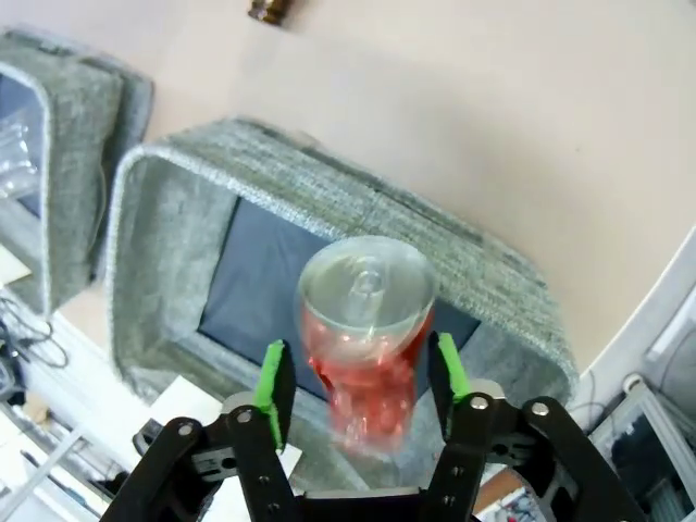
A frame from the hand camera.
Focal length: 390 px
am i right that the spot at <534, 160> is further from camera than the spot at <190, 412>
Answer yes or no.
no
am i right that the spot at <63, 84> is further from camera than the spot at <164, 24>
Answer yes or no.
no
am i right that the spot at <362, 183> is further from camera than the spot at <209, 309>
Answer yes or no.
no
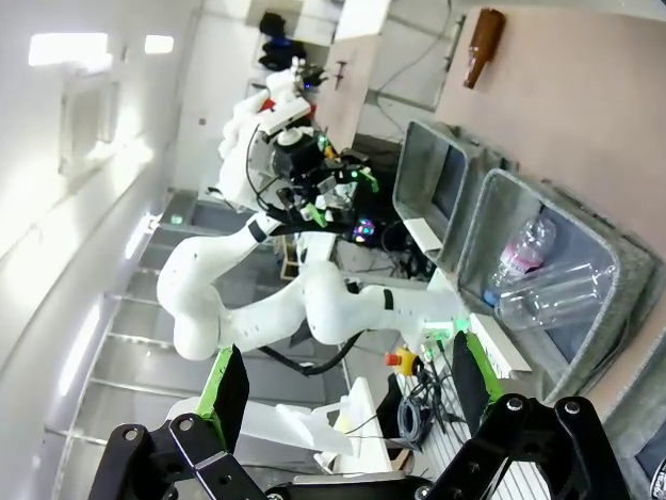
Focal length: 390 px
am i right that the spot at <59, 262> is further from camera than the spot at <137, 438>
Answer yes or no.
yes
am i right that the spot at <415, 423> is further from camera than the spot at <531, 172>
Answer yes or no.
yes
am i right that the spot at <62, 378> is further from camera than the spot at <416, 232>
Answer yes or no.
yes
